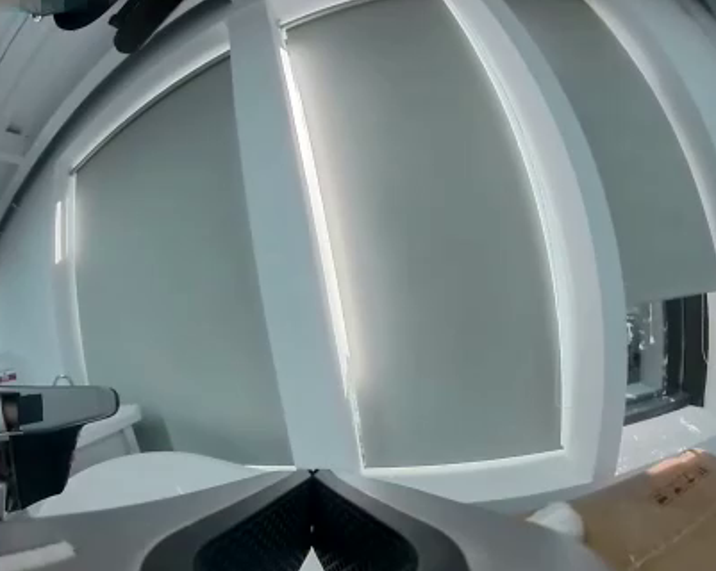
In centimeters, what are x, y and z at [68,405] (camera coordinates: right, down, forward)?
(-20.2, 7.6, 11.1)

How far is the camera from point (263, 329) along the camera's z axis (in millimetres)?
1002

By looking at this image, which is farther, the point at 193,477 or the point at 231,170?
the point at 231,170

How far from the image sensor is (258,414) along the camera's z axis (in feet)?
3.208

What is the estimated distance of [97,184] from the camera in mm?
1265

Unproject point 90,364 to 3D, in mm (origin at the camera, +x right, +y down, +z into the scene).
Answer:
(-1725, 441, 1180)

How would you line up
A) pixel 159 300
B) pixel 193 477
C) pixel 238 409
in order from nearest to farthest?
pixel 193 477
pixel 238 409
pixel 159 300

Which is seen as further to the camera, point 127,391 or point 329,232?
point 127,391

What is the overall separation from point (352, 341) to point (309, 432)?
1.172 ft

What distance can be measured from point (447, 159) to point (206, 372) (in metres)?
1.298

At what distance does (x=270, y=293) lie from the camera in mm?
860

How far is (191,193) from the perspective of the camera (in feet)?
3.636

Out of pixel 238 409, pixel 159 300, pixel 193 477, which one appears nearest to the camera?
pixel 193 477

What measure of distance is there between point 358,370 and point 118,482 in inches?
40.87

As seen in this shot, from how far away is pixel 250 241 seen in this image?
3.411 ft

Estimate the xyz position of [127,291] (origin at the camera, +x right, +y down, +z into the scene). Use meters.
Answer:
(-1.223, -0.017, 1.144)

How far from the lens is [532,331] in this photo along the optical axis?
870 millimetres

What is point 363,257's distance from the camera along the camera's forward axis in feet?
3.209

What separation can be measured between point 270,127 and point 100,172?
1381 millimetres

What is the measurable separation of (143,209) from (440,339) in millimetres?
1540

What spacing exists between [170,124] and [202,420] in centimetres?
156.6

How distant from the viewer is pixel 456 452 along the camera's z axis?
870 mm

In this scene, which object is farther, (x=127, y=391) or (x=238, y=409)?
(x=127, y=391)
